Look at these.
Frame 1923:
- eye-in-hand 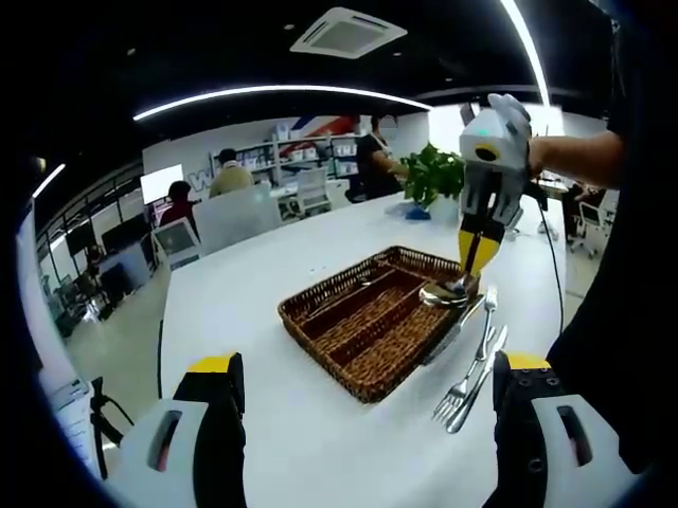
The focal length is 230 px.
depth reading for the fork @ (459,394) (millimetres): 245
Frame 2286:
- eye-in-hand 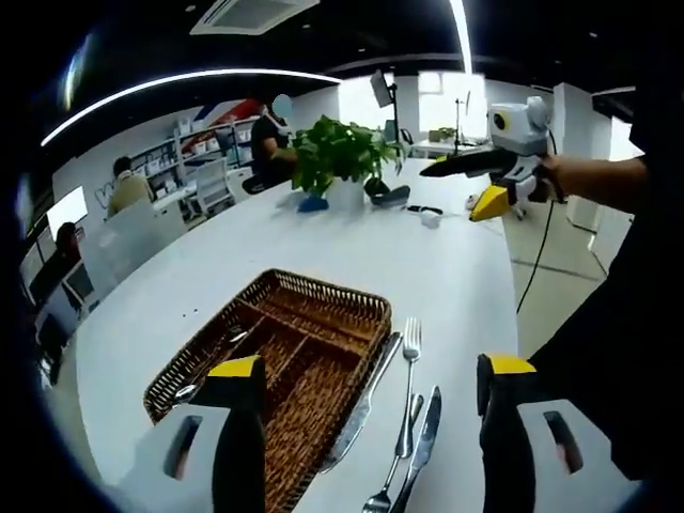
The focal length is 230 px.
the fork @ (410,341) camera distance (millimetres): 313
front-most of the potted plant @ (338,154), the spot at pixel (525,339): potted plant @ (338,154)
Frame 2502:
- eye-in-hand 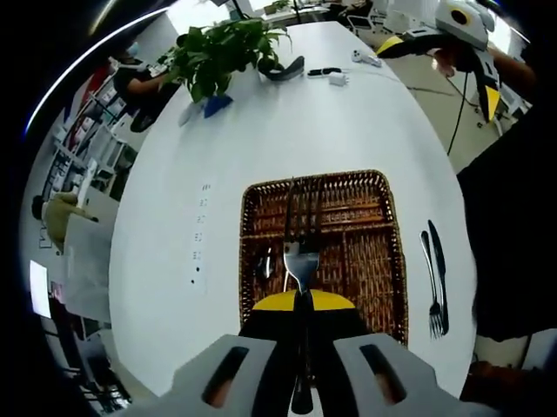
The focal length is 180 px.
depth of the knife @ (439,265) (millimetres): 250
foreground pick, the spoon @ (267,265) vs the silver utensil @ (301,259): silver utensil
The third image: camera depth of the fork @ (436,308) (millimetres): 224
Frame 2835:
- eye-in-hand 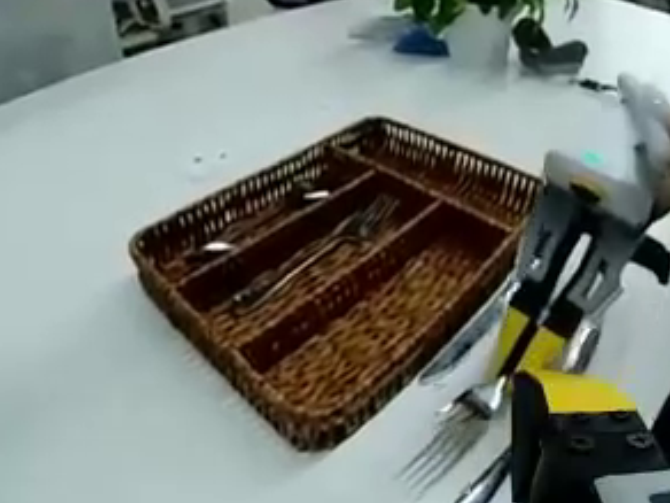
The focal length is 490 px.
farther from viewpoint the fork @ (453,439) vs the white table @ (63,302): white table
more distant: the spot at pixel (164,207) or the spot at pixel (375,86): spot at pixel (375,86)
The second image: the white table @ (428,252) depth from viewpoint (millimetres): 512
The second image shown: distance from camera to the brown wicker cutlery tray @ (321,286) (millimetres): 370
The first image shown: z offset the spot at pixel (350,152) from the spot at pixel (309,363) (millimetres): 4543
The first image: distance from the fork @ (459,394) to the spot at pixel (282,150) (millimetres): 5144
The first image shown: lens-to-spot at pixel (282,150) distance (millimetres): 4286
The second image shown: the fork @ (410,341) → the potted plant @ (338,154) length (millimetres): 536
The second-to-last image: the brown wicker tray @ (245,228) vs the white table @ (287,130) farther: white table
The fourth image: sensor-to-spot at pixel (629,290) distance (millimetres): 420
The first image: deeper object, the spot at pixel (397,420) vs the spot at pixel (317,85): spot at pixel (317,85)
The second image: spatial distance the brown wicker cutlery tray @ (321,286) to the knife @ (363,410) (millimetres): 209
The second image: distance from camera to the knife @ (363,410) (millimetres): 231
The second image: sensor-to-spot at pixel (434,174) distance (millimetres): 310
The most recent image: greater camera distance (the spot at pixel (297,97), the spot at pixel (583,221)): spot at pixel (297,97)
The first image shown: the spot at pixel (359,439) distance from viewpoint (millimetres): 207
